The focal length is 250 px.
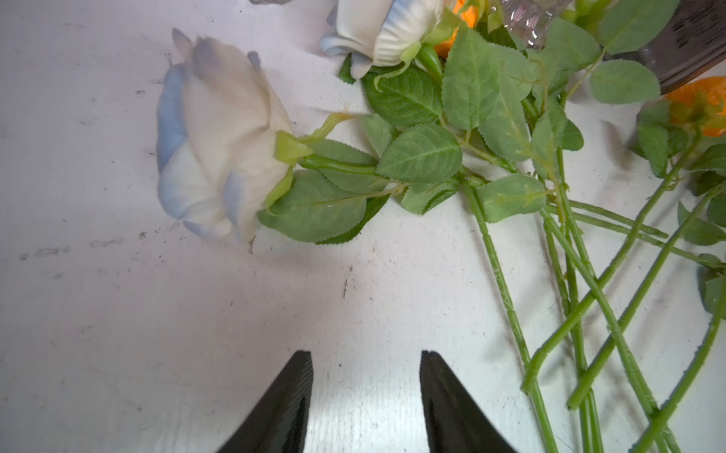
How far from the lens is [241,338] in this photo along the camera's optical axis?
0.123 metres

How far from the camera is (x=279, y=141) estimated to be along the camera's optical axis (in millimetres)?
102

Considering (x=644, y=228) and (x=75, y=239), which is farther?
(x=644, y=228)

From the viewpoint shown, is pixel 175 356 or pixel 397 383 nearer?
pixel 175 356

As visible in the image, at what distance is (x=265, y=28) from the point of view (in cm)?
16.0

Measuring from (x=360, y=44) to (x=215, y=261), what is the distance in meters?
0.131

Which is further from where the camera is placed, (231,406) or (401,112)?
(401,112)

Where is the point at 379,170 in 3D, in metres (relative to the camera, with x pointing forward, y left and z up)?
(0.142, -0.009, 0.028)

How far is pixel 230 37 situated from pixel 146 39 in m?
0.041

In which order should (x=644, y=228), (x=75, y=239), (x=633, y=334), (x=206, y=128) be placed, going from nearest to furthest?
(x=206, y=128)
(x=75, y=239)
(x=633, y=334)
(x=644, y=228)

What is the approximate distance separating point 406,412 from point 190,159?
0.155 metres

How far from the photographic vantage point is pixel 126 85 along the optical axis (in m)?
0.128

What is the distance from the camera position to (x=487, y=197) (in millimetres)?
154

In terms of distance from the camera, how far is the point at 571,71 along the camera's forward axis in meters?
0.225

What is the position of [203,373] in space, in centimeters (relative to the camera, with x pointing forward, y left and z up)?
(11.6, 7.3, -6.5)

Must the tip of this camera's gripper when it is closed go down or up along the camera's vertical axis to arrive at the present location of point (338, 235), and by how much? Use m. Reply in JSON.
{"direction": "up", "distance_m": 0.044}

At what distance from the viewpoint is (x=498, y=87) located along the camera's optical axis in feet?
0.493

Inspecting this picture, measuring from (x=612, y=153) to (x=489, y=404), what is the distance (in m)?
0.265

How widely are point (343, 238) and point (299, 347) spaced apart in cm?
5.8

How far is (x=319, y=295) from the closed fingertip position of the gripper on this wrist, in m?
0.052

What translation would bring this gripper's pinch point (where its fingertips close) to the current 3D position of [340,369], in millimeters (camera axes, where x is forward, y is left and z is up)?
(40, 13, -23)

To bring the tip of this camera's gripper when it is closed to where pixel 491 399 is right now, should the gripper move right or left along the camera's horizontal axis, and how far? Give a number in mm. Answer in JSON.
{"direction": "right", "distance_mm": 81}

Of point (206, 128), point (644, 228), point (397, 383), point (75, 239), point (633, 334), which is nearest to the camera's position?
point (206, 128)

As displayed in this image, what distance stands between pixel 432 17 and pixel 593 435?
27.0 cm

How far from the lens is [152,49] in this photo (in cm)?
13.6

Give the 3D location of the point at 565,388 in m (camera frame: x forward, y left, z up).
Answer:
(0.182, -0.145, -0.112)

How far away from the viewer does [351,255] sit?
150 millimetres
